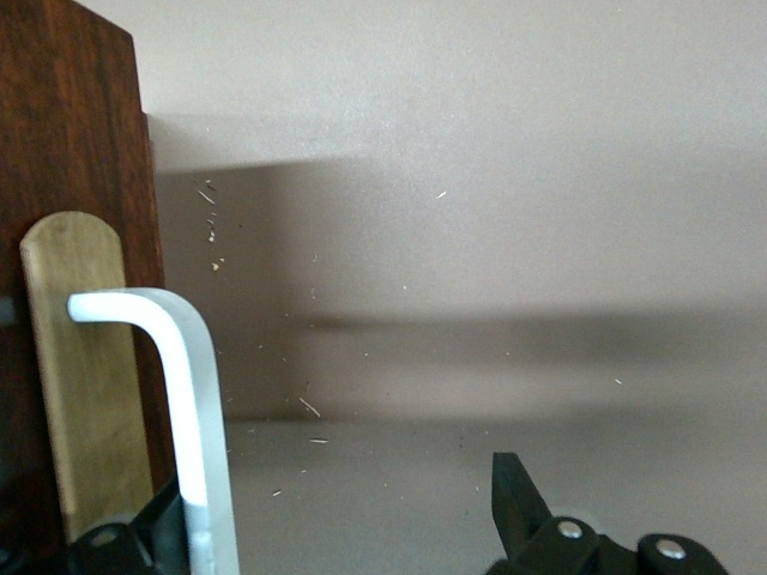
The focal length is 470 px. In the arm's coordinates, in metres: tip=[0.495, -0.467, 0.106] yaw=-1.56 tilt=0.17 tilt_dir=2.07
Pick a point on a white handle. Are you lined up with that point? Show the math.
White handle: at (176, 328)
Going straight down, the gripper lands at: (398, 364)
Error right in the picture ≈ -0.033 m
Error up in the picture ≈ 0.062 m
Picture right, in the arm's axes = (cos(yaw), sin(yaw)) = (cos(-1.56), sin(-1.56)) = (0.011, -1.000)
Picture up, in the arm's axes = (-sin(yaw), cos(yaw)) = (1.000, 0.011)
Move = error right × picture right + error up × picture up = -0.033 × (0.011, -1.000) + 0.062 × (1.000, 0.011) = (0.062, 0.034) m
Target = tip + move = (0.495, -0.467) + (0.062, 0.034) = (0.557, -0.433) m
Distance to move = √(0.062² + 0.034²) = 0.071 m
Lined up (within 0.02 m)? 0.071 ≥ 0.02, so no
